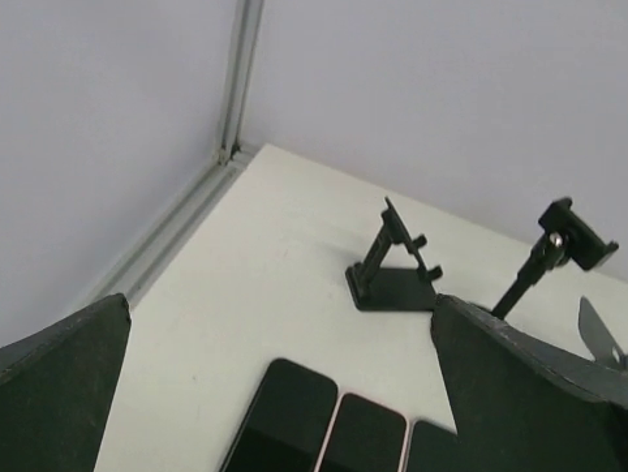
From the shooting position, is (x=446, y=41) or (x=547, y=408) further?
(x=446, y=41)

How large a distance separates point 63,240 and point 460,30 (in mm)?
549

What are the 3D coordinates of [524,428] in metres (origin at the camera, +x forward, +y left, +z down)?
(0.094, -0.038, 0.035)

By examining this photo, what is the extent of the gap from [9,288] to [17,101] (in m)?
0.172

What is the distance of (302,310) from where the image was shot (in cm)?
59.9

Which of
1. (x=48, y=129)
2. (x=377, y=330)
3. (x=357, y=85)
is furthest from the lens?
(x=357, y=85)

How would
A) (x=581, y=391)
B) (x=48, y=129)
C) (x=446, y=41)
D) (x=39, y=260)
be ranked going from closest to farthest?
(x=581, y=391) → (x=48, y=129) → (x=39, y=260) → (x=446, y=41)

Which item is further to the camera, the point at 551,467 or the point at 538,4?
the point at 538,4

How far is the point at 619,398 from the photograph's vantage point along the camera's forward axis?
0.076 m

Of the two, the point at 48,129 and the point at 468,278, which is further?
the point at 468,278

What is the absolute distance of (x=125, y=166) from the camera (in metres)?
0.564

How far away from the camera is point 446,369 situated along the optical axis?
13.8 centimetres

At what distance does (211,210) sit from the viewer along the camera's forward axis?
2.333 ft

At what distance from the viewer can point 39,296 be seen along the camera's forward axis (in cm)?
49.0

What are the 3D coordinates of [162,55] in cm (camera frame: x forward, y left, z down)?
(55.1, 16.6, -19.7)

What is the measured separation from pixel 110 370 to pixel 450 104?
2.272 feet

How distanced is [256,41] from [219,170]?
0.201 m

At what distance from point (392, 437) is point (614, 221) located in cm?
50.4

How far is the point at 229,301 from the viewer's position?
0.583 metres

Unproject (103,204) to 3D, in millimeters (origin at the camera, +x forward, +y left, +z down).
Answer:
(549, 231, -35)

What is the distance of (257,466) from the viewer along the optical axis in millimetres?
440

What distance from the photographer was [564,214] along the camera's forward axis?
1.714 feet

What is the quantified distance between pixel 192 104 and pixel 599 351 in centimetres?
56.3
